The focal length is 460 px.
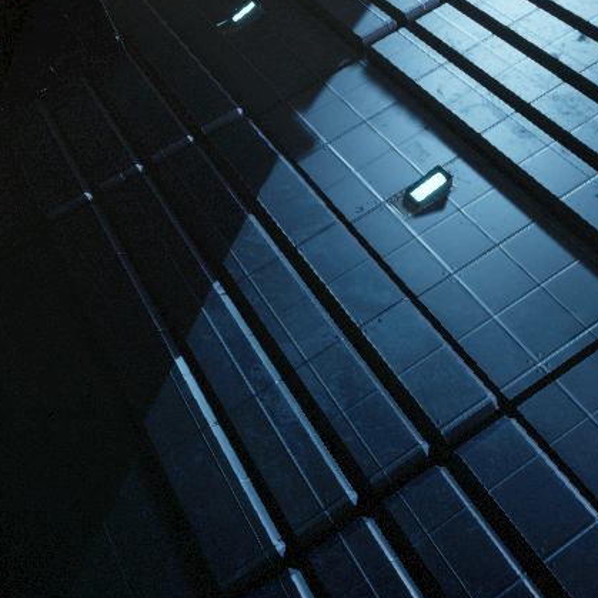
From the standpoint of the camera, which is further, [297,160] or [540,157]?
[297,160]

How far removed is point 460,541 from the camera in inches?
173

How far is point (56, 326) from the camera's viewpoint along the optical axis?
650 centimetres

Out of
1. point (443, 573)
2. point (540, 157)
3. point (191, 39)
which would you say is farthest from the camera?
point (191, 39)

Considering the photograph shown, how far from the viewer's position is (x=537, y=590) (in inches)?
164

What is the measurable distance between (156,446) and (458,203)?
5.14 metres

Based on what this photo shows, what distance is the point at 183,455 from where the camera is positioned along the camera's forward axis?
516cm

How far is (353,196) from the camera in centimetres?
686

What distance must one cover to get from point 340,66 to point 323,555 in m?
7.64

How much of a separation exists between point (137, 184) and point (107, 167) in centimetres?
72

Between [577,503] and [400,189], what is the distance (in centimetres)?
452

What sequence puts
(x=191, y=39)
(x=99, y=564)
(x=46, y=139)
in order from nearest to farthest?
(x=99, y=564) → (x=46, y=139) → (x=191, y=39)

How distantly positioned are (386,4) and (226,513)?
8758 millimetres

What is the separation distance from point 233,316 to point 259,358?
2.34 ft

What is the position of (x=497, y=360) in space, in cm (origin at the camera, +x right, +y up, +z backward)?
(236, -75, -541)

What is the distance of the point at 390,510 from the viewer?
460cm

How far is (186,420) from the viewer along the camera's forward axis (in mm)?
5357

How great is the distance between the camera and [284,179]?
6910 millimetres

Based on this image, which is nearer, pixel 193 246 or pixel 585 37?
pixel 193 246

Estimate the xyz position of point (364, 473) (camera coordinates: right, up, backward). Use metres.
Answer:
(0.71, -1.89, -4.81)

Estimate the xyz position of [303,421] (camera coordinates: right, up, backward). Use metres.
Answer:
(0.05, -1.43, -5.19)

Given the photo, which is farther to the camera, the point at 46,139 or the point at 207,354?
the point at 46,139

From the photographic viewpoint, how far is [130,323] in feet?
20.0
